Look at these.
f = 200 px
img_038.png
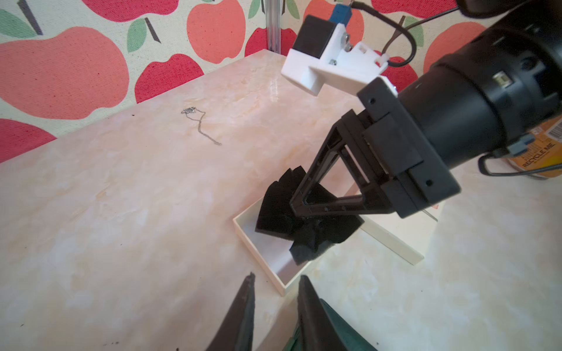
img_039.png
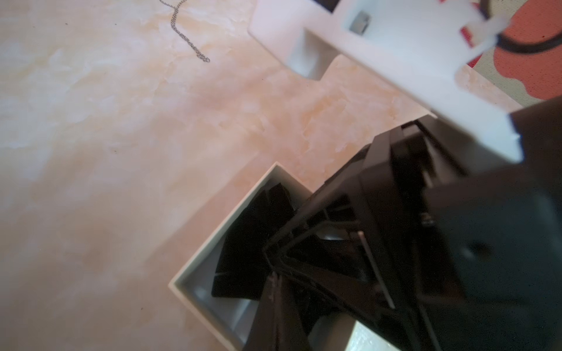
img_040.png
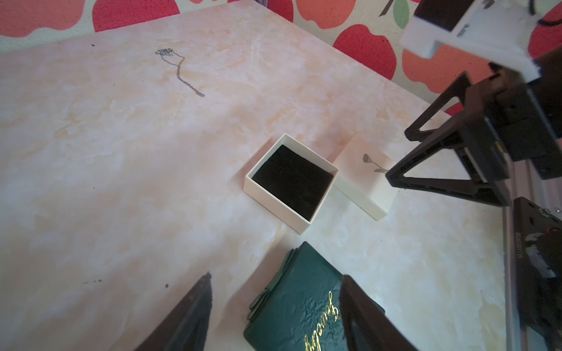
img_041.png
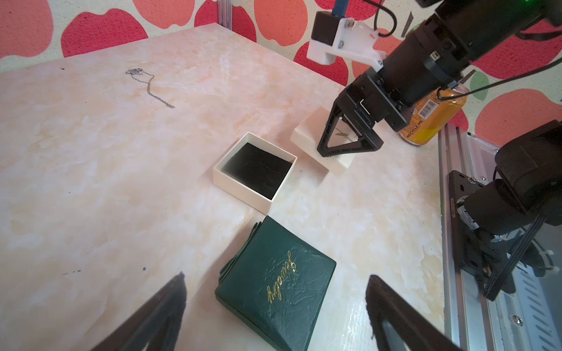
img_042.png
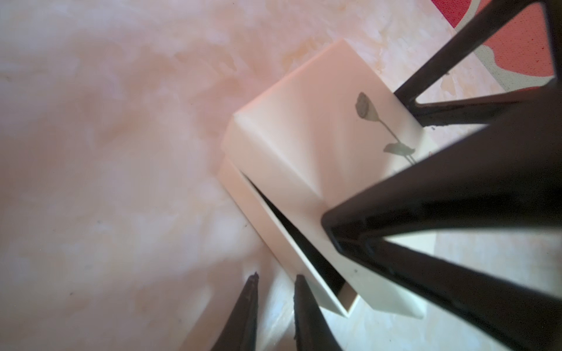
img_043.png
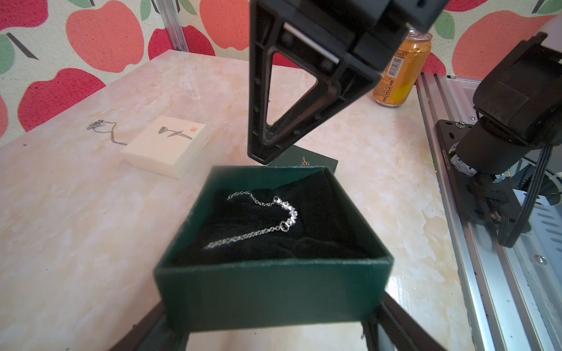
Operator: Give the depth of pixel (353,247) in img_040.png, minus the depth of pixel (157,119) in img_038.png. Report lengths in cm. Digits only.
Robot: -15.7
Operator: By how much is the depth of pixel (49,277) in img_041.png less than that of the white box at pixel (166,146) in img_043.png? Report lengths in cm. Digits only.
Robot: 11.2
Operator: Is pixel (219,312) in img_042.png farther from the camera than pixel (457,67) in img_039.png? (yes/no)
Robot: yes
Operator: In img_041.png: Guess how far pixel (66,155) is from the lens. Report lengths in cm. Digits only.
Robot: 25.0
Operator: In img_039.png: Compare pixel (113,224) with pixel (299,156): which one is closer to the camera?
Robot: pixel (113,224)
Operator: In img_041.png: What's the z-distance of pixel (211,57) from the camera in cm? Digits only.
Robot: 48.3
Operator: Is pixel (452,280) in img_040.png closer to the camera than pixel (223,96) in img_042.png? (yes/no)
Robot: no
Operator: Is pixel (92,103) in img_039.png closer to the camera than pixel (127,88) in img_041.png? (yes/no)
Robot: yes
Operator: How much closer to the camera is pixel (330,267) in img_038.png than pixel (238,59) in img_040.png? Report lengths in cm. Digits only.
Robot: 18.0
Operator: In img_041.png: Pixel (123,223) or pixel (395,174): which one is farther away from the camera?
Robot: pixel (395,174)
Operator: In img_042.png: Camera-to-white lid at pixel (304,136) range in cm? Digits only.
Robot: 7.1
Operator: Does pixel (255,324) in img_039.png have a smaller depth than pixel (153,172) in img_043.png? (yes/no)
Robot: yes
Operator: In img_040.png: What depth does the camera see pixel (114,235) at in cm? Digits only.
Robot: 18.9
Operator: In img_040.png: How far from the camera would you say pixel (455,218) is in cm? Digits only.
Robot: 28.3
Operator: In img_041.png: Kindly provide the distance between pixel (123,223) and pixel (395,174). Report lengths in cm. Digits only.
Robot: 40.9
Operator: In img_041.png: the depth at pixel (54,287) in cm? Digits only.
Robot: 17.2
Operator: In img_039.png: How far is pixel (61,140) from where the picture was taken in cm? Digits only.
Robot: 13.7
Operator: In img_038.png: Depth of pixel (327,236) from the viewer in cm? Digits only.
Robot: 15.3
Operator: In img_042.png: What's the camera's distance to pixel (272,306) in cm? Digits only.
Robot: 10.7
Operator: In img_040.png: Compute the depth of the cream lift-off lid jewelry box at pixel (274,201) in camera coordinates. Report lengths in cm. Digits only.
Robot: 21.4
